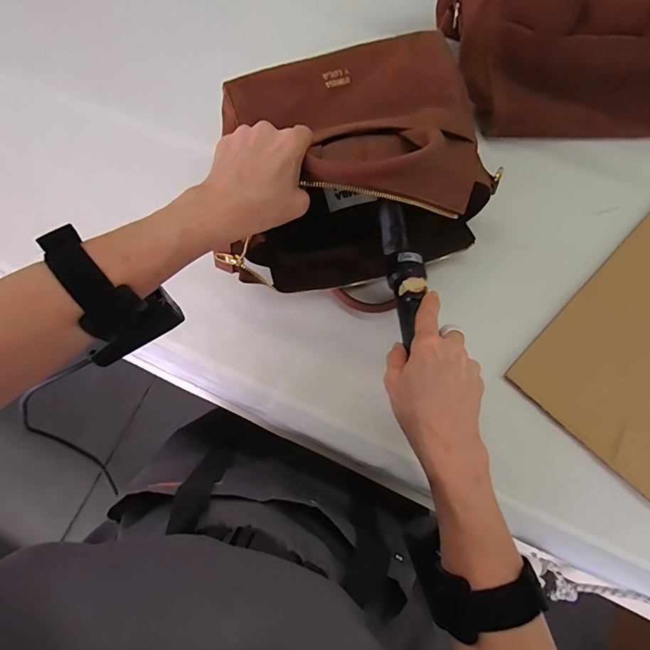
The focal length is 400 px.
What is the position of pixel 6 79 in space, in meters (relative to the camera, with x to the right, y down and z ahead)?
(-0.651, -0.501, 0.816)

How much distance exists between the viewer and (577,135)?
50.5 cm

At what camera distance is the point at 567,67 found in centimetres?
45.1

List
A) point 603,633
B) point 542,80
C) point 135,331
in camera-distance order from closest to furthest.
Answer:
point 135,331
point 542,80
point 603,633

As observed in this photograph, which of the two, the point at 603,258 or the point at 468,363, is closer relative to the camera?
the point at 468,363

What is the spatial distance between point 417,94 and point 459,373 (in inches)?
11.95

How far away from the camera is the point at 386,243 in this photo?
445mm

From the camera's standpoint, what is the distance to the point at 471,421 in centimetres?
27.7

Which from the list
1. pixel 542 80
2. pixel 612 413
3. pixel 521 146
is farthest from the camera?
pixel 521 146

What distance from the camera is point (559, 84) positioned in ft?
1.528

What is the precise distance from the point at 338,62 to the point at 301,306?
0.846 feet

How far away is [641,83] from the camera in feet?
1.512

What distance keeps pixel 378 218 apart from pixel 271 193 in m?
0.216

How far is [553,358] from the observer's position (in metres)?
0.440

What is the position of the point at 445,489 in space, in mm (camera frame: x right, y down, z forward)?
(78, 106, 258)

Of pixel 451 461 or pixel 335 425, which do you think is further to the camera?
pixel 335 425

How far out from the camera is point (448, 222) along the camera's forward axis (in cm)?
44.6

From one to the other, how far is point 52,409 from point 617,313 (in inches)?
47.85

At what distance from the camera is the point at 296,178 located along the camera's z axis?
31.0 centimetres

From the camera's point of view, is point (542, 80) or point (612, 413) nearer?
point (612, 413)

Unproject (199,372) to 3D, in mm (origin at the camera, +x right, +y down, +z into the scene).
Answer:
(-139, 52, 442)

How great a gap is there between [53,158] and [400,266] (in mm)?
1057

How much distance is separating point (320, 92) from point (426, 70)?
113mm
